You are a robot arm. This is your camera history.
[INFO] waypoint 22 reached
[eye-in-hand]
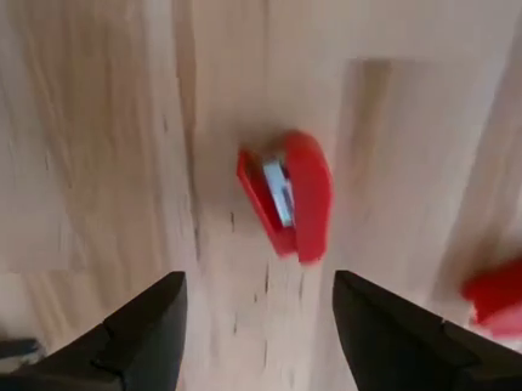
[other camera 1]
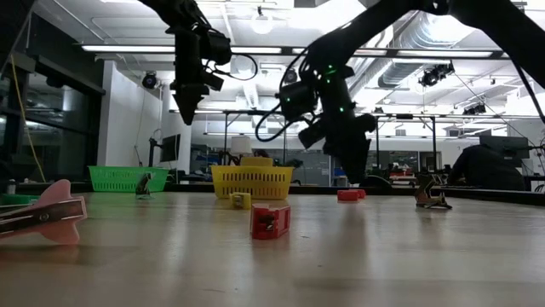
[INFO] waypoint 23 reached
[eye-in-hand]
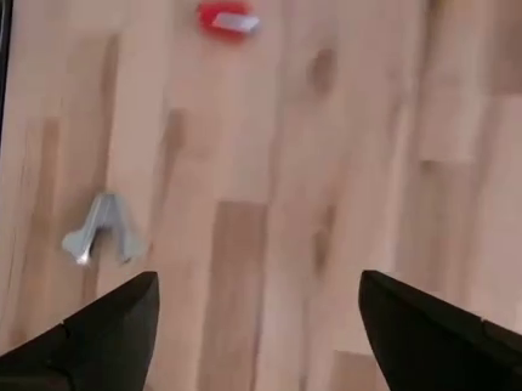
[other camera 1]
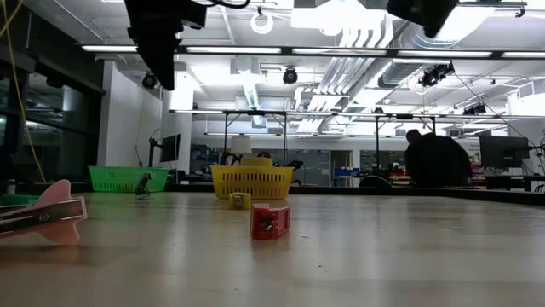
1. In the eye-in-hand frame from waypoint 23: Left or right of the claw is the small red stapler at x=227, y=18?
left
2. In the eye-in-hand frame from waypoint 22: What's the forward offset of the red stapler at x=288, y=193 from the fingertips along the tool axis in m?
0.017 meters
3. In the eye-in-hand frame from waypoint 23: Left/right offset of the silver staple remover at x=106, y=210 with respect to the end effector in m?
left by 0.106 meters
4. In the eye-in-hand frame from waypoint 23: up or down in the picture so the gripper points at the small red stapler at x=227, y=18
up
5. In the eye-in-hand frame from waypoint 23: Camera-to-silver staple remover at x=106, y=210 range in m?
0.310 meters
